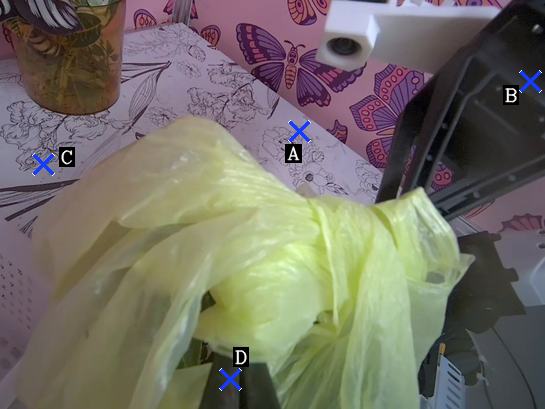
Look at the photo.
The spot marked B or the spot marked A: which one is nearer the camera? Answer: The spot marked B.
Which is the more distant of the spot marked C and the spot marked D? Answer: The spot marked C.
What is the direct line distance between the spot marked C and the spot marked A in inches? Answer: 18.6 in.
